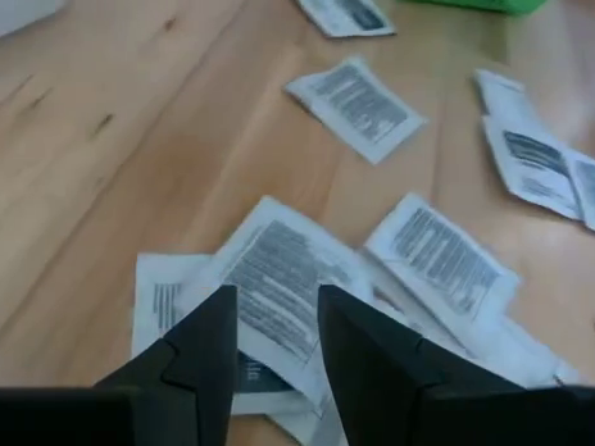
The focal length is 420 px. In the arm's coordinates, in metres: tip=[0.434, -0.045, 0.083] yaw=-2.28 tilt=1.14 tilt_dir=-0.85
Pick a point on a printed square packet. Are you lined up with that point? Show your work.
Printed square packet: at (278, 276)
Spot straight below the gripper: (248, 359)
Error right in the image ≈ 0.010 m
Error up in the image ≈ 0.031 m
Image right, in the arm's axes = (cos(yaw), sin(yaw)) = (cos(-2.28), sin(-2.28)) = (-0.651, -0.759)
Image up, in the arm's axes = (-sin(yaw), cos(yaw)) = (0.759, -0.651)
Move = error right × image right + error up × image up = 0.010 × (-0.651, -0.759) + 0.031 × (0.759, -0.651) = (0.017, -0.028) m
New position = tip + move = (0.434, -0.045) + (0.017, -0.028) = (0.451, -0.073) m
Length of the move = √(0.017² + (-0.028)²) = 0.033 m
Lined up (within 0.02 m)? 0.033 ≥ 0.02, so no
